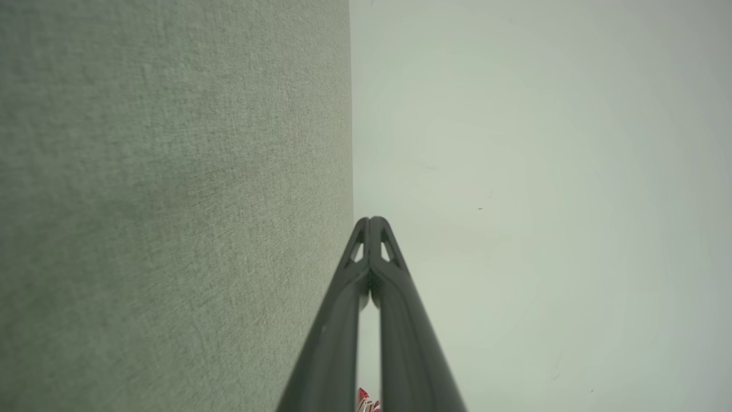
shallower of pixel [553, 241] and pixel [509, 67] = Pixel [509, 67].
Euclidean pixel [560, 151]–pixel [497, 63] = 14.5 cm.
pixel [497, 63] distance from viewpoint = 36.4 cm.
